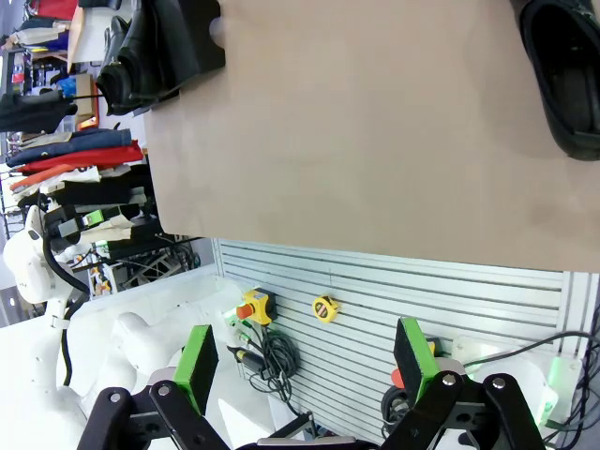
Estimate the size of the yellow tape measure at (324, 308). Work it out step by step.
Actual size ≈ 5.9 cm
Opposite edges: (315, 299), (333, 317)
Size in pixels = sqrt((333 - 315)^2 + (317 - 299)^2) = 25 px
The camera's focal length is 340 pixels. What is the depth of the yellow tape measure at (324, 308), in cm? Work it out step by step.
Distance = focal length * actual size / size in pixels = 340 * 5.9 / 25 = 80.2 cm
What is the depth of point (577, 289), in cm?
37.5
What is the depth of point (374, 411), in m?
0.738
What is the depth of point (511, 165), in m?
0.312
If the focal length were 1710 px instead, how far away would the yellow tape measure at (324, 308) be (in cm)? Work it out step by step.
Distance = focal length * actual size / size in pixels = 1710 * 5.9 / 25 = 403.6 cm
